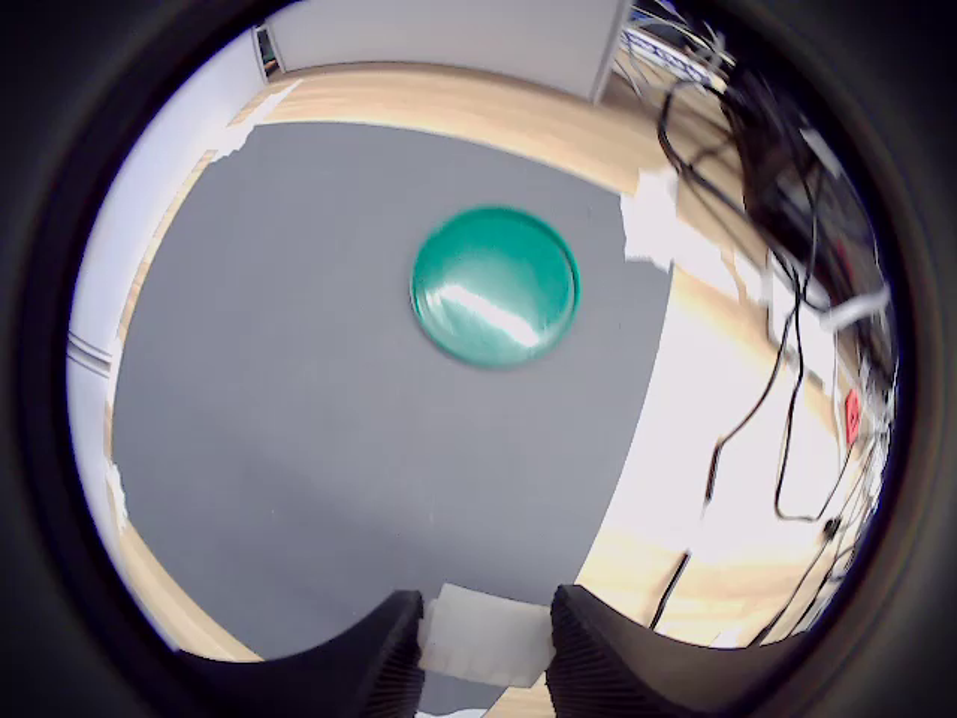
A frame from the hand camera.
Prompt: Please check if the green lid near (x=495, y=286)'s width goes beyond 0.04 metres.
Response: yes

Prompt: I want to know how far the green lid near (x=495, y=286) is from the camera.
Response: 21.4 centimetres

